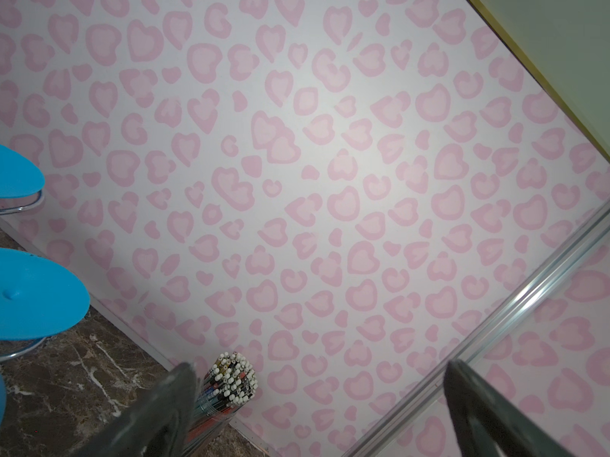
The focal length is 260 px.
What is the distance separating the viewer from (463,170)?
0.520 meters

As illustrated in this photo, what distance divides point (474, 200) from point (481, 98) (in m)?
0.193

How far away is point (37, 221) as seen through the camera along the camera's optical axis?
0.582m

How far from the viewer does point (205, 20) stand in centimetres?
51.5

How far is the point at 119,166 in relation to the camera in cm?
55.9

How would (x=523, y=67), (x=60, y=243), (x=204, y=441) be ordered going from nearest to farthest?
(x=204, y=441)
(x=523, y=67)
(x=60, y=243)

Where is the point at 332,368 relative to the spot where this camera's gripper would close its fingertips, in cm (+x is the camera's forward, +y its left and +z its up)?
(49.8, -6.2, -25.4)

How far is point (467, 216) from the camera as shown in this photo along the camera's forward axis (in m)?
0.530

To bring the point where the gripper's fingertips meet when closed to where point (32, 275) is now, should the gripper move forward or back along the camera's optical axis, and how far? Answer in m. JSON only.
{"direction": "forward", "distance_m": 0.095}

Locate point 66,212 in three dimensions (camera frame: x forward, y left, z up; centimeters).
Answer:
(57.6, 50.4, 3.2)

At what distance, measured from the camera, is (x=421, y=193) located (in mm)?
532

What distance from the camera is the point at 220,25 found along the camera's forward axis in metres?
0.514

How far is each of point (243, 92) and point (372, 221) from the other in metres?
0.363

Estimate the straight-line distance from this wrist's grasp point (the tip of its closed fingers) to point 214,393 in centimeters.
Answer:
39.1

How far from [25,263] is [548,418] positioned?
0.665 metres

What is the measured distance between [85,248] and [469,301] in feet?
2.785

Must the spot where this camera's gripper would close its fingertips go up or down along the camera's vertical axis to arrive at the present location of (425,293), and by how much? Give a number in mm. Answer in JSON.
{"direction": "down", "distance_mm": 84}

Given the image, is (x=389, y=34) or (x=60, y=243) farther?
(x=60, y=243)

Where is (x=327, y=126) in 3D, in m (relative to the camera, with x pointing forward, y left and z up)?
(0.528, -0.049, 0.198)

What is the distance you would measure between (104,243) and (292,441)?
609 mm

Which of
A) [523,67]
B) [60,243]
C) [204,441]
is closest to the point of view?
[204,441]

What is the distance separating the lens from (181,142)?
0.548m

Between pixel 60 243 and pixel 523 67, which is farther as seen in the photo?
pixel 60 243

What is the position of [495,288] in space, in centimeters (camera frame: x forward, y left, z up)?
(54.1, -42.4, -12.4)

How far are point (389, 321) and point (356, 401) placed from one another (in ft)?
0.656

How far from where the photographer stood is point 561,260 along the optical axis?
499 millimetres

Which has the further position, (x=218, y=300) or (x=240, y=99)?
(x=218, y=300)
